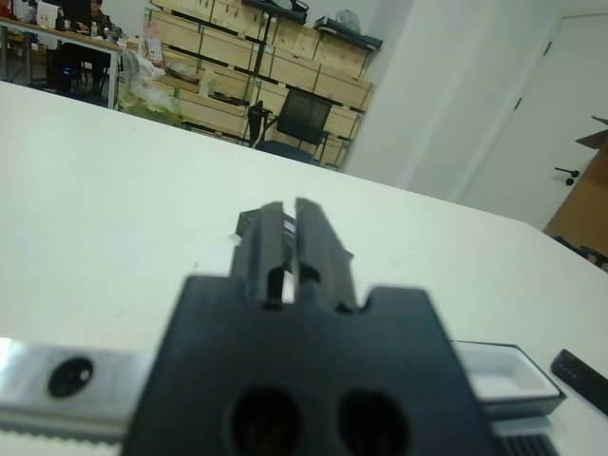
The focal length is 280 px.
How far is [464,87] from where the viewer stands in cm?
253.1

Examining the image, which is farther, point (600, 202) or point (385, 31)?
point (385, 31)

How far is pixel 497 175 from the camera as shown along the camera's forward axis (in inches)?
100.69

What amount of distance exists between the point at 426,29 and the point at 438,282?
9.475ft

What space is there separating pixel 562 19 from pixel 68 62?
5081mm

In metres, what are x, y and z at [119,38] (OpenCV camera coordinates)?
(-1.952, -2.219, 3.220)

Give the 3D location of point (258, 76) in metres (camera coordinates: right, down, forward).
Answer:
(-0.263, -1.419, 2.602)

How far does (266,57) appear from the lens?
2.506 m

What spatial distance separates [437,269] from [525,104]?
9.861 feet

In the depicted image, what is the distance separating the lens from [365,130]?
2.775 m

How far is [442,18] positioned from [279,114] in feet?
5.186

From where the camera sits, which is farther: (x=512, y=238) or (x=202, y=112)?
(x=202, y=112)

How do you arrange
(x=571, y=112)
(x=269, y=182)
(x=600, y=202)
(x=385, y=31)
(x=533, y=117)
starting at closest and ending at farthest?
(x=269, y=182) < (x=600, y=202) < (x=571, y=112) < (x=533, y=117) < (x=385, y=31)

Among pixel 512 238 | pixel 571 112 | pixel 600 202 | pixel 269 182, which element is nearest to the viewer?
pixel 269 182

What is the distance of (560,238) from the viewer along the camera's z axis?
4.038ft

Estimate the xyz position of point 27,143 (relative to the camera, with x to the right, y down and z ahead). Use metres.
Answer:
(-0.320, -0.105, 0.339)

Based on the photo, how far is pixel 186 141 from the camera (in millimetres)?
547

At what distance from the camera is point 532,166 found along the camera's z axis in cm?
225.7

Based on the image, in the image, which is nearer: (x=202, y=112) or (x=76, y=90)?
(x=202, y=112)

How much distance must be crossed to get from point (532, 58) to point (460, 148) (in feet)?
2.992

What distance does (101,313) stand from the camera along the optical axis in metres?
0.169

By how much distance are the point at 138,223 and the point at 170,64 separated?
2.916 m

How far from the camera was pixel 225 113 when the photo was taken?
2559 millimetres
